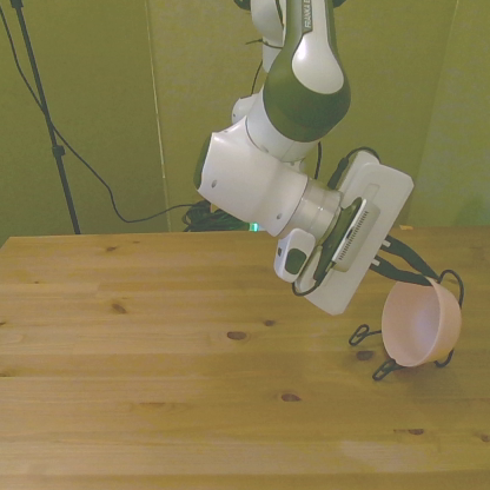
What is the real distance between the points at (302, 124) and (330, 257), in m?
0.172
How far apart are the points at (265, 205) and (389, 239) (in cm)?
16.9
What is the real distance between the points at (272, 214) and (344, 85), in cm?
16.2
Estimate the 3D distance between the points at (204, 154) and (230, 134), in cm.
5.3
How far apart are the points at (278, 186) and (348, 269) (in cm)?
14.0
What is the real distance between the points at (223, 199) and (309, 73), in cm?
16.7
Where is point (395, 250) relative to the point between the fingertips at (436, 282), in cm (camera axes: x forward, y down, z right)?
-1.8, -4.1, -6.1
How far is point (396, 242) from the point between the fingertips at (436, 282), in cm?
8.2
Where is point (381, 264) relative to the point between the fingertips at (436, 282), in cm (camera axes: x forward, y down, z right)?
-1.5, -2.3, -7.8
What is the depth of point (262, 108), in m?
0.541
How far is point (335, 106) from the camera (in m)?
0.505
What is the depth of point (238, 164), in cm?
54.4
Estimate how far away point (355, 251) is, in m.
0.584
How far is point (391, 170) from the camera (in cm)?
56.8
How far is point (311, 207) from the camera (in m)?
0.550
